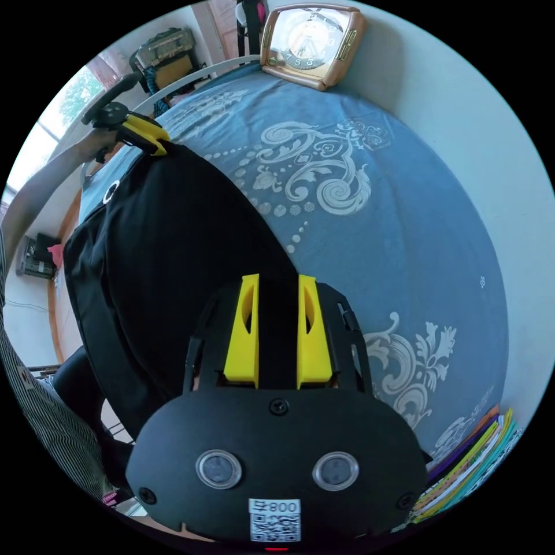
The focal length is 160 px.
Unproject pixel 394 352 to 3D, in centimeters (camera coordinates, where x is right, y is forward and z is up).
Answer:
(19.2, 21.5, -11.7)

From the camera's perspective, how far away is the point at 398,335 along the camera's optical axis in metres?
0.218

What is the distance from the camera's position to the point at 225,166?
28.4 cm

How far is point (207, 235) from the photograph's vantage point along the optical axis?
0.846ft

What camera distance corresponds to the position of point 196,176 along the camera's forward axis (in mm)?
277

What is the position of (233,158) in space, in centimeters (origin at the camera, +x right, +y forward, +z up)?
(-9.9, 28.5, 26.6)

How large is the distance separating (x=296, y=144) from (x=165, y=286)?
0.384 metres

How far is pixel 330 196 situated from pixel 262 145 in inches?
7.80

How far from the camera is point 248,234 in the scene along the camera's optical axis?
25.9 centimetres

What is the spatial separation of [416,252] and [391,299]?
0.102m

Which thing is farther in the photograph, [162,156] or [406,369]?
[162,156]

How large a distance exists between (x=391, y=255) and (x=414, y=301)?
0.090 metres

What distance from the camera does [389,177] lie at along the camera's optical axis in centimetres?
24.3

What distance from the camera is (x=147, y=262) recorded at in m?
0.249

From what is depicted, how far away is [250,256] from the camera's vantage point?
0.828 feet

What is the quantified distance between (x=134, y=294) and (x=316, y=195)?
38.5 cm

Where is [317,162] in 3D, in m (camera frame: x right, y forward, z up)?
(0.075, 0.262, 0.234)

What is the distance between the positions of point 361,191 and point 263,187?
178 mm

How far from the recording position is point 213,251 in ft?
0.834
